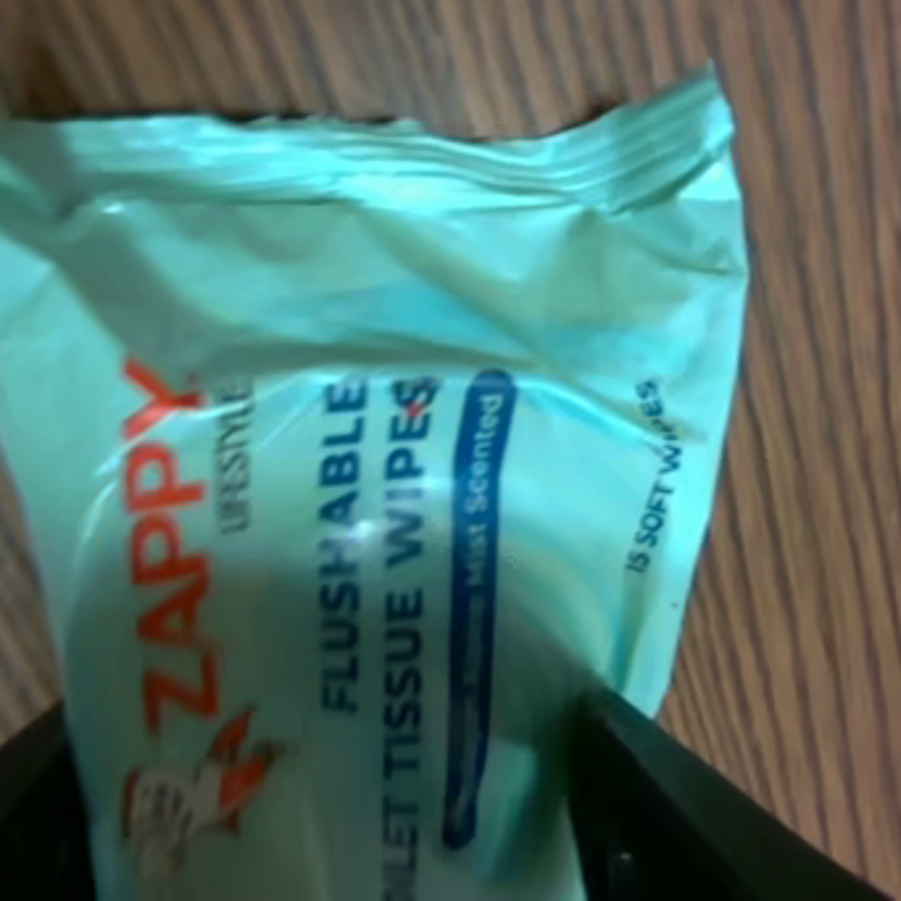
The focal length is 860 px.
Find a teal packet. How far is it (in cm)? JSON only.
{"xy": [351, 343], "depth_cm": 7.5}
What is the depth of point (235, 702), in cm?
7.5
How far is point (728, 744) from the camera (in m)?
0.133
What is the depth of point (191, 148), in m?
0.087
